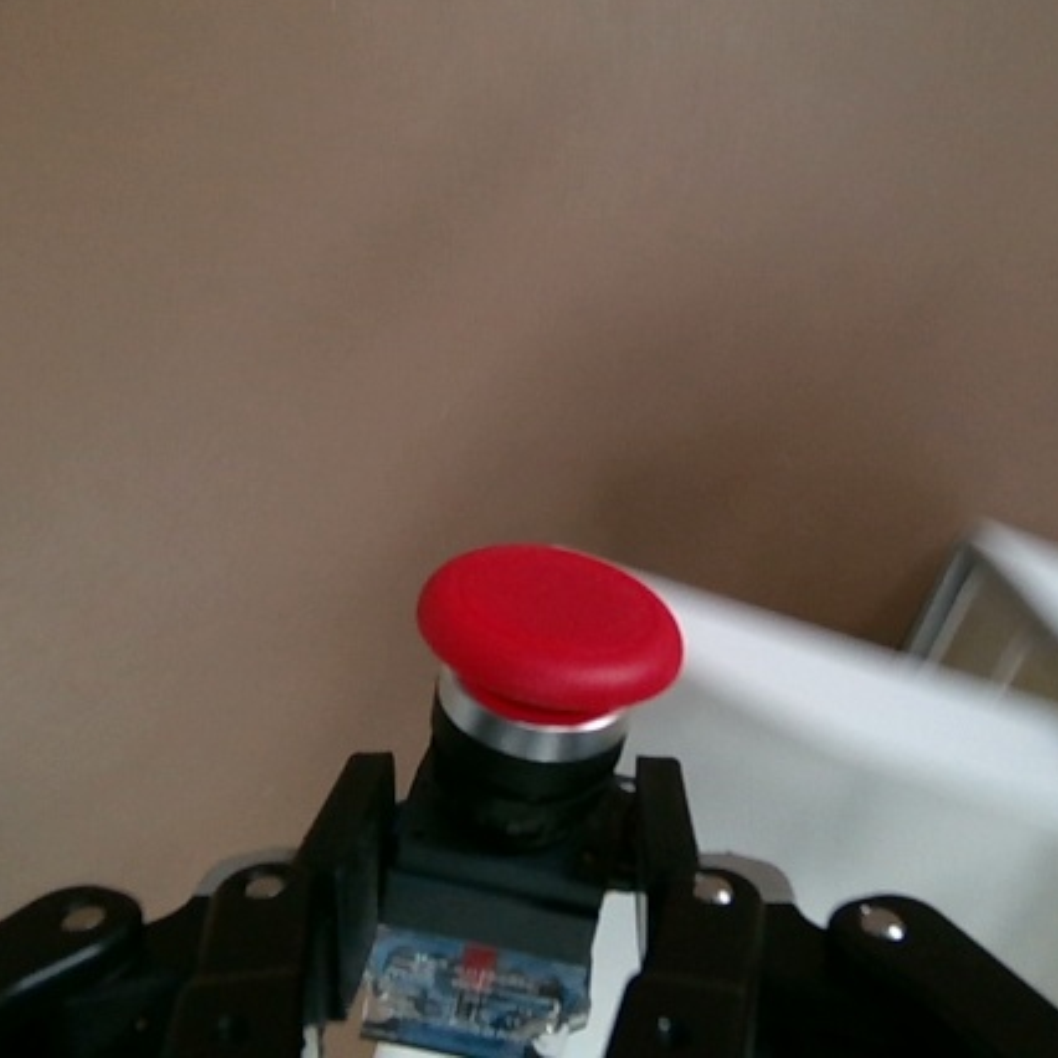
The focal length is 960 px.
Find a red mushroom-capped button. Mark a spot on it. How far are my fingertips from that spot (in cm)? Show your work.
Where the fingertips would meet: at (519, 815), depth ≈ 16.4 cm
Red mushroom-capped button: at (552, 634), depth ≈ 13.7 cm
Ahead = object depth - fingertip depth = 13.7 - 16.4 = -2.7 cm
Right of the fingertips ≈ 0.7 cm
Down from the fingertips ≈ -3.6 cm
Total distance = sqrt(ahead^2 + right^2 + down^2) = sqrt((-2.7)^2 + 0.7^2 + (-3.6)^2) = 4.6 cm
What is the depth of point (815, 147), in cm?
37.1
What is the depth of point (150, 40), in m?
0.379
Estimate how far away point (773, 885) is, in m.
0.137
